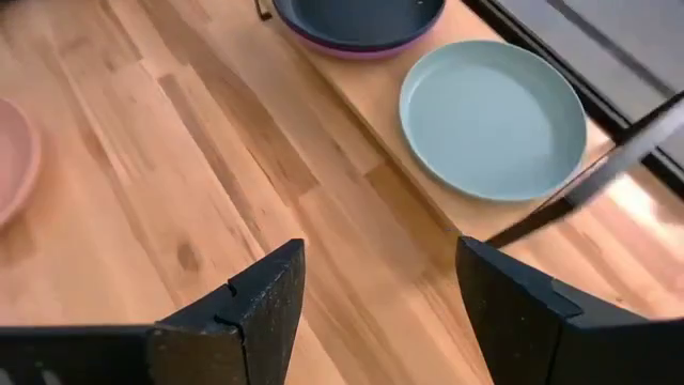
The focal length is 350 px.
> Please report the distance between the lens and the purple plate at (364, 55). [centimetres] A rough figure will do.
37
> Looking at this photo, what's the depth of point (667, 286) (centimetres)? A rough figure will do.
35
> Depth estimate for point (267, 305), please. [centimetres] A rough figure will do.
7
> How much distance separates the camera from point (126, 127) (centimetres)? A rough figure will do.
40
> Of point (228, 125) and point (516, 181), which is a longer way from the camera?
point (228, 125)
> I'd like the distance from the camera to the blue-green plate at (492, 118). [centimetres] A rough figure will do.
36
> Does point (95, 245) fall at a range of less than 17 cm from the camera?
no
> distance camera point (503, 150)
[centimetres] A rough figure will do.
34
